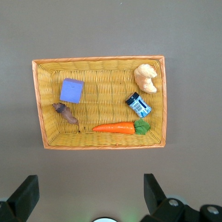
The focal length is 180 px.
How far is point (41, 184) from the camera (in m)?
0.673
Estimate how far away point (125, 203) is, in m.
0.677
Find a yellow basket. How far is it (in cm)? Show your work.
Pixel: (39, 107)
Edge pixels: (37, 105), (167, 101)
Size in the image = sqrt((167 - 37)**2 + (105 - 101)**2) = 130 px
True size ~ 39.9 cm
Distance = focal length * true size / size in the image = 180 * 39.9 / 130 = 55.2 cm
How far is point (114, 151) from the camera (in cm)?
64.1
